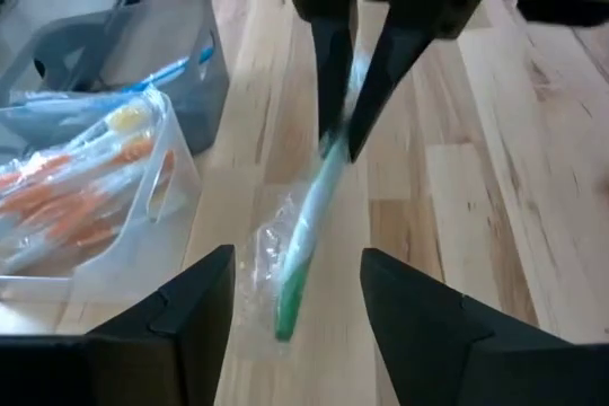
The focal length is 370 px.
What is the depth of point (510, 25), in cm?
33.6
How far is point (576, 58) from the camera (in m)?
0.296
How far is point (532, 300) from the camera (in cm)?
20.5
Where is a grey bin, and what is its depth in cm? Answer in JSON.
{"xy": [102, 50], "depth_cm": 45.2}
